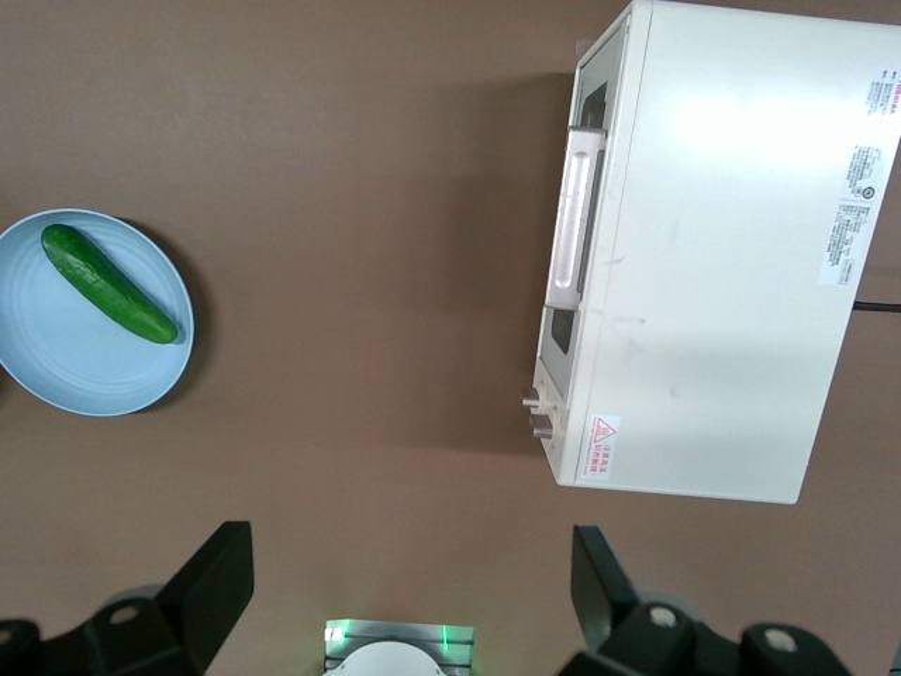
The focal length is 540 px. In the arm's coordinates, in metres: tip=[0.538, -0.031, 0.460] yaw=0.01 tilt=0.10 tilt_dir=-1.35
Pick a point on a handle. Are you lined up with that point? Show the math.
Handle: pixel (586, 144)
Going straight down, the gripper lands at: (440, 294)
Gap right in the picture ≈ 0.110 m
Gap up in the picture ≈ 0.134 m
Picture right, in the arm's axes = (cos(yaw), sin(yaw)) = (cos(0.01), sin(0.01)) = (1.000, 0.010)
Picture up, in the arm's axes = (-sin(yaw), cos(yaw)) = (-0.010, 1.000)
Move = gap right · picture right + gap up · picture up = 0.110 · (1.000, 0.010) + 0.134 · (-0.010, 1.000) = (0.109, 0.135) m
Goal = tip + move = (0.538, -0.031) + (0.109, 0.135) = (0.647, 0.104) m
Length of the move = √(0.109² + 0.135²) = 0.174 m
Lined up (within 0.02 m)? 0.174 ≥ 0.02, so no
